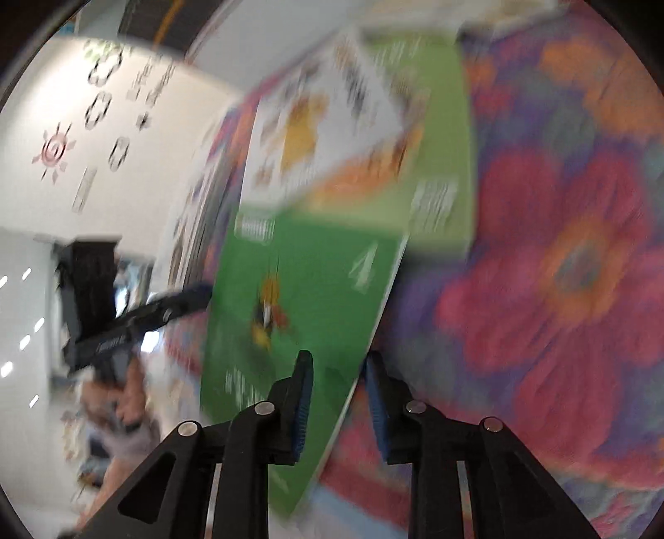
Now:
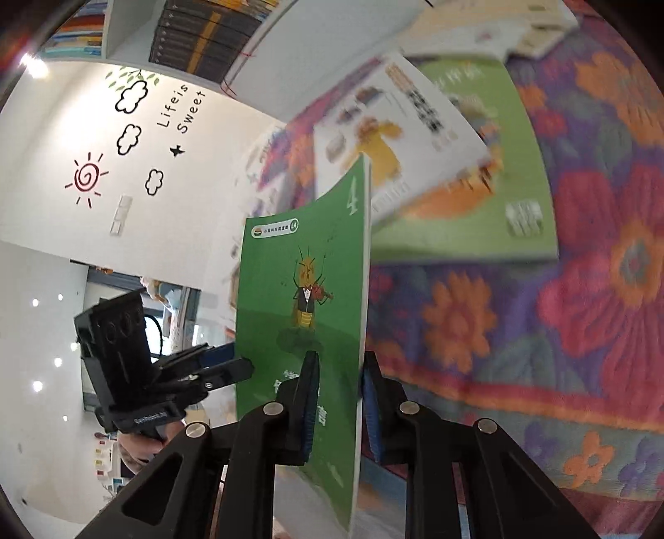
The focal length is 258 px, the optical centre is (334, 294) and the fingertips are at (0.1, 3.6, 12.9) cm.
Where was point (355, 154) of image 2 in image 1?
[283, 135]
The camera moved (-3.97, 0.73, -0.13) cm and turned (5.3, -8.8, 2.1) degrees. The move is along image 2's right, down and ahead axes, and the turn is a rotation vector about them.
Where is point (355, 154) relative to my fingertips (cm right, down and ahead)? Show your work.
Same point in image 1: (283, 135)
Lens distortion: too large to triangulate
Depth by eye: about 21.9 cm
Right of the camera: about 2.0 cm
Down from the camera: about -13.4 cm
From the fingertips = (right, down, depth) - fingertips = (2.0, -13.4, 21.9) - (0.1, 3.6, 12.9) = (1.9, -17.0, 9.0) cm
If I closed now, would that point be between the fingertips? no
